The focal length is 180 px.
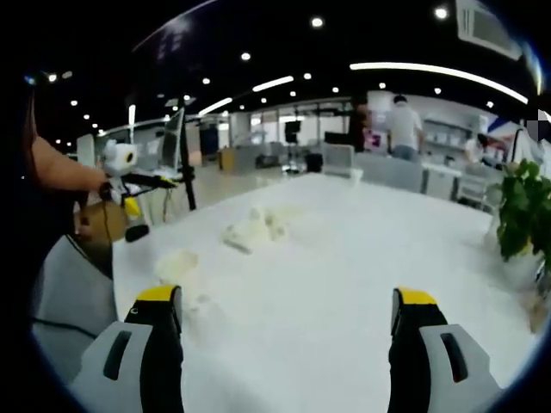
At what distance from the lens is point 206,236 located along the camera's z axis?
0.484 metres

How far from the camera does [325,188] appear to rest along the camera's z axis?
915 mm

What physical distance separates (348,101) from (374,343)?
6.094 meters

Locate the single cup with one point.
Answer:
(177, 265)

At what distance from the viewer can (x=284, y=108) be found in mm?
5411

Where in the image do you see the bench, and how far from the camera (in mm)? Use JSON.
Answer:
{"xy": [344, 284], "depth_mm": 306}

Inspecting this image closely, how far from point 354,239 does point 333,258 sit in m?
0.104

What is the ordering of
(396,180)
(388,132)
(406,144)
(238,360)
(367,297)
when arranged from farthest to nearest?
1. (388,132)
2. (406,144)
3. (396,180)
4. (367,297)
5. (238,360)

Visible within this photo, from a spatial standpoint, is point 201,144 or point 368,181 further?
point 201,144

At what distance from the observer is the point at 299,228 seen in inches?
20.53

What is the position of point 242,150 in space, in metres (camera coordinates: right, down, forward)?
(-1.288, -1.820, 5.293)

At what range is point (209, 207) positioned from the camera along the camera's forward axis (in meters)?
0.696

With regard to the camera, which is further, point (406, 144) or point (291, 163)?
point (291, 163)

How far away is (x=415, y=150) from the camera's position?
5.833 feet

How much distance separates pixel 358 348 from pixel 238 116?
6368mm

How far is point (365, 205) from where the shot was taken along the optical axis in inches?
26.51

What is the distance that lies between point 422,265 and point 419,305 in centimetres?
35.5

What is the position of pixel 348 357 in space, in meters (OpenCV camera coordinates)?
(0.084, 0.196, 0.170)

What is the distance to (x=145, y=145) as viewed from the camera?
14.988 ft
